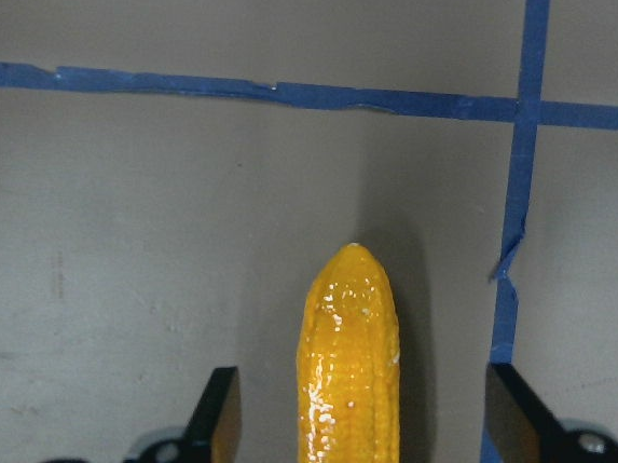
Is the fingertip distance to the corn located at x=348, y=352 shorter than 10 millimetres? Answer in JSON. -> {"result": false}
